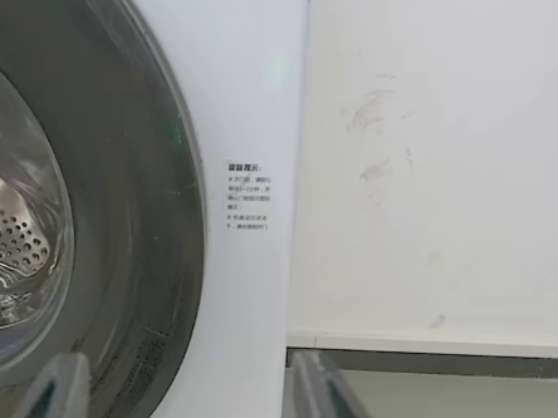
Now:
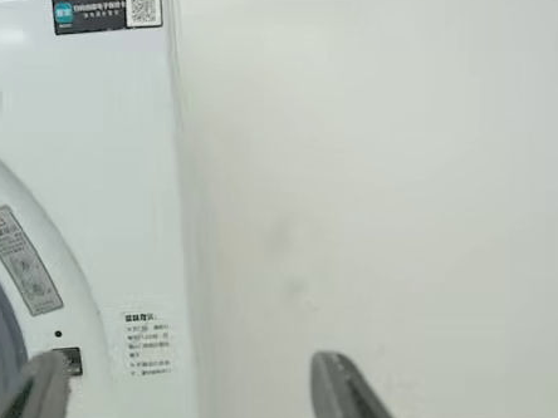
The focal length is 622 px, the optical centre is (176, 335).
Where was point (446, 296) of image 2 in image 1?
[534, 196]
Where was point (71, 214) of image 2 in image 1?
[183, 49]
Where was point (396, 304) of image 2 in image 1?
[479, 199]
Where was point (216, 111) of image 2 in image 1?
out of view
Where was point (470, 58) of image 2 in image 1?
out of view
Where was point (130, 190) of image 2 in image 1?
[249, 26]
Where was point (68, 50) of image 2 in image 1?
out of view
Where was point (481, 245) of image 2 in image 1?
out of view
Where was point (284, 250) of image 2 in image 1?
[369, 129]
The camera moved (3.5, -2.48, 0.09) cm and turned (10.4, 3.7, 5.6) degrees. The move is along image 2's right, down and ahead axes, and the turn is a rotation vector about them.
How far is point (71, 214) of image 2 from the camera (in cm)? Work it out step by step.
Match in image 1: (183, 49)
Lens distortion: small
With the camera's turn undone = (183, 49) rotated by (-10.4, -3.7, -5.6) degrees = (123, 178)
Shift in x = 123 - 71 = 52 px
Pixels from centre = 123 - 176 = -53 px
Depth = (focal length · move right - pixels from centre · move ahead) / shift = (622 · 3.5 - (-53) · 0.09) / 52 = (2177 - (-4.77)) / 52 = 2181.77 / 52 = 42.0 cm
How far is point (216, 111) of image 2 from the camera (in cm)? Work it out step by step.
Match in image 1: out of view, so can't triangulate
Estimated depth ≈ 94.4 cm
